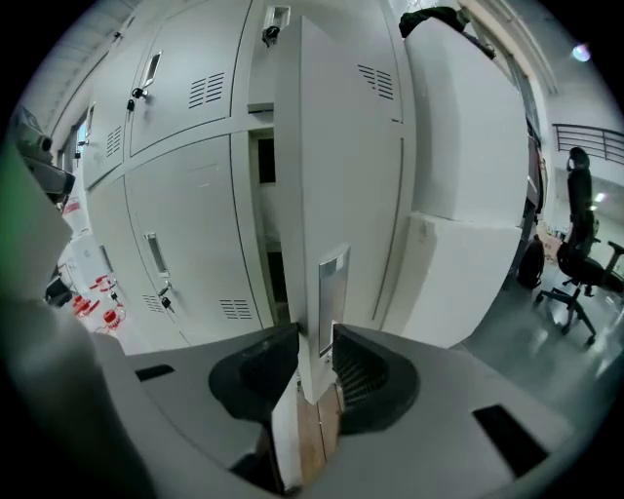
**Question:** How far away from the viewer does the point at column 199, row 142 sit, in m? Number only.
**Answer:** 0.184

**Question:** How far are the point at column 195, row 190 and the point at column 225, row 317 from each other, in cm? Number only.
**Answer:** 30.4

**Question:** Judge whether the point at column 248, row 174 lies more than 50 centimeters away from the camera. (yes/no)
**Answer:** no

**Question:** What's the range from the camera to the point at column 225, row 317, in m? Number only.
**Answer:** 0.327

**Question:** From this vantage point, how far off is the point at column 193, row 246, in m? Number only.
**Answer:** 0.254

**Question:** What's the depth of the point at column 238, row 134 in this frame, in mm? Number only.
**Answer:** 192

